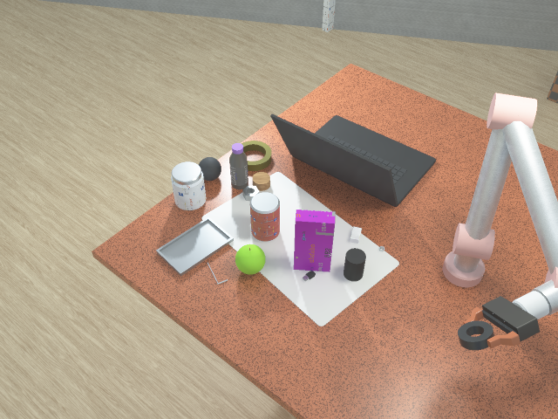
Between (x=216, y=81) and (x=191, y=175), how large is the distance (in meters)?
1.99

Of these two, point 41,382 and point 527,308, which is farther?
point 41,382

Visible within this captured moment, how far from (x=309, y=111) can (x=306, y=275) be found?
2.206ft

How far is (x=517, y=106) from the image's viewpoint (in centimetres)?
113.4

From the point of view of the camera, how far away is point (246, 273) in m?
1.38

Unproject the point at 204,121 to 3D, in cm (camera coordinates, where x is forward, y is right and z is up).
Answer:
(309.8, -39.9, 46.9)

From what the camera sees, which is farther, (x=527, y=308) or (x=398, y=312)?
(x=398, y=312)

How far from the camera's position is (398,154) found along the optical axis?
5.578 feet

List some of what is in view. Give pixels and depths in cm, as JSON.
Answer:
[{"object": "cylinder", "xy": [261, 181], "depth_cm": 159.7}, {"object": "tray", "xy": [194, 246], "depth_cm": 146.1}]

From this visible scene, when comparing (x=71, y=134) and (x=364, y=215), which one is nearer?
(x=364, y=215)

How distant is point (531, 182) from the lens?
1.12m

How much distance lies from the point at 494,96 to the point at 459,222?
44.8 centimetres

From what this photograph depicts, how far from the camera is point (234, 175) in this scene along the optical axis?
1.58 meters

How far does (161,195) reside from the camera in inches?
106.41

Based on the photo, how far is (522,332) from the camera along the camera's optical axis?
103.2cm

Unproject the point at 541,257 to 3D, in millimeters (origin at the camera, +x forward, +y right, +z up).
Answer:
(1447, 657, -119)

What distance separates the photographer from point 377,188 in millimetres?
1515

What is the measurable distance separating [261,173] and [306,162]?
5.81 inches
